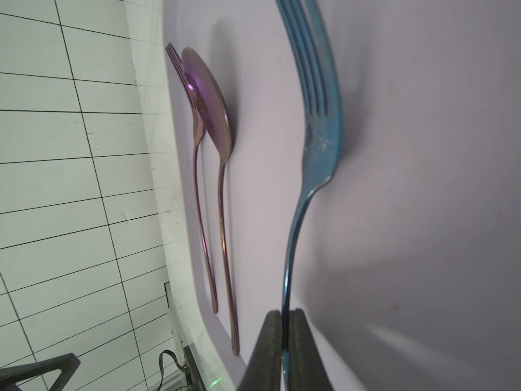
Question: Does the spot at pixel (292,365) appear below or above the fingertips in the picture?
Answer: below

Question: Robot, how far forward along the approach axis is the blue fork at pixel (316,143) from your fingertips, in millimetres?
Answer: about 7mm

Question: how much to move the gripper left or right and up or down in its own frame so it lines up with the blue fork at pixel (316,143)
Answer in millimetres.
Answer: right by 9mm, up by 71mm

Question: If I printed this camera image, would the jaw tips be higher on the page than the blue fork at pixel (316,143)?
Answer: no

